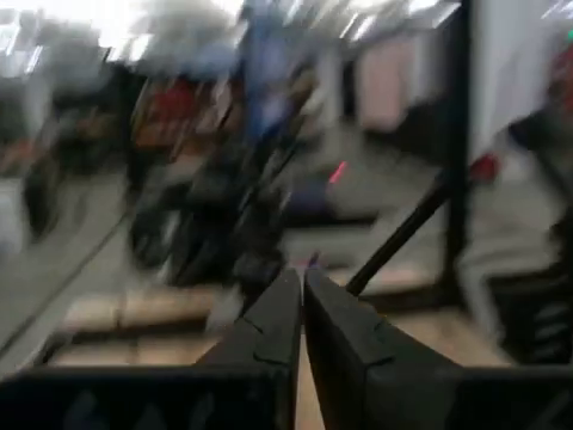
What distance is the spot at pixel (213, 389) from the camera at?
0.03 m
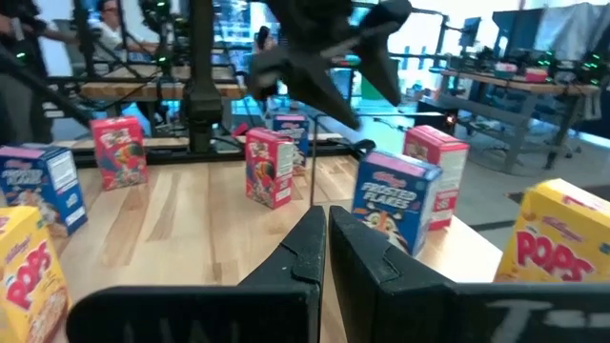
What distance is the spot at pixel (572, 39) from the camera at?
3.04 m
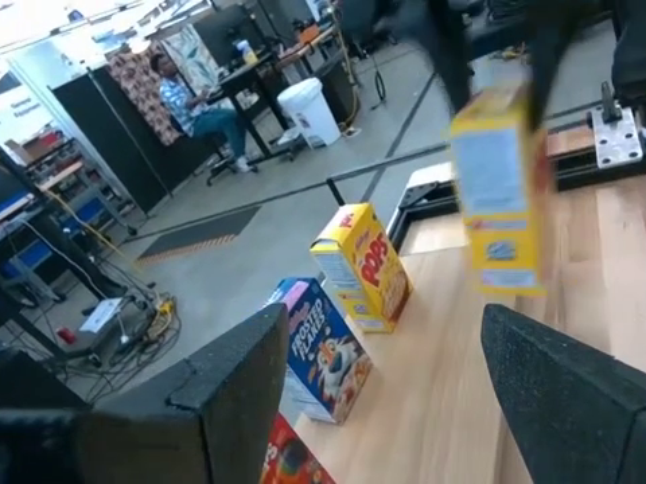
What distance is the spot at pixel (303, 237) from the camera at?
2.90 m
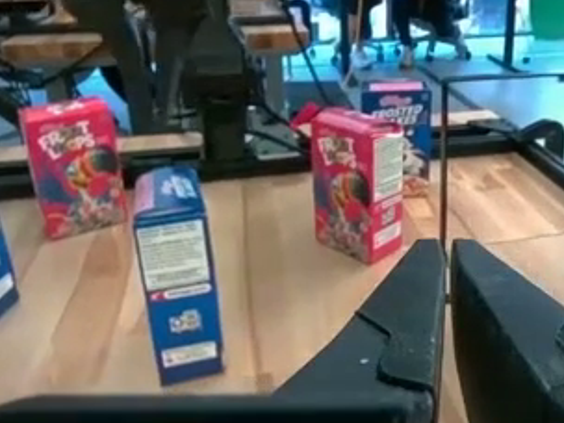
What distance is the spot at pixel (26, 38) from the camera at?
1.76 m
